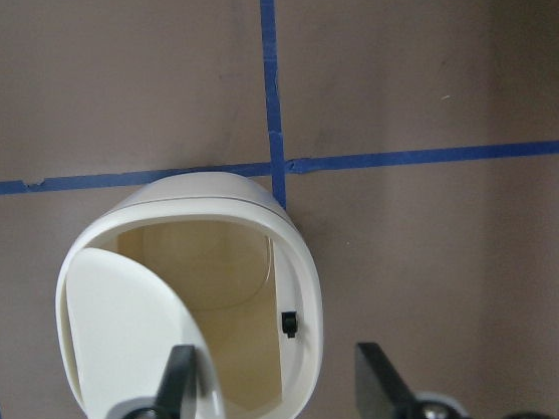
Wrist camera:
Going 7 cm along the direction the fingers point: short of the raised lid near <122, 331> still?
Nope.

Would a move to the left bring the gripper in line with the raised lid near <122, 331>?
Yep.

